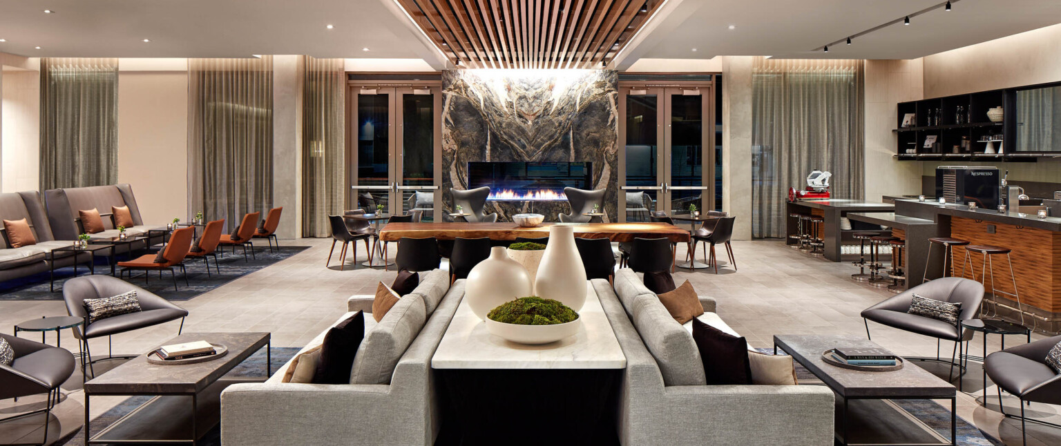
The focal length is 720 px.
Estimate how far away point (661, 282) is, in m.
5.05
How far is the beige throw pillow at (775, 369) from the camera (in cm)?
312.2
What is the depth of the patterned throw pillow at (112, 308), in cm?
493.4
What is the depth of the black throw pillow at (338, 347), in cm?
315.2
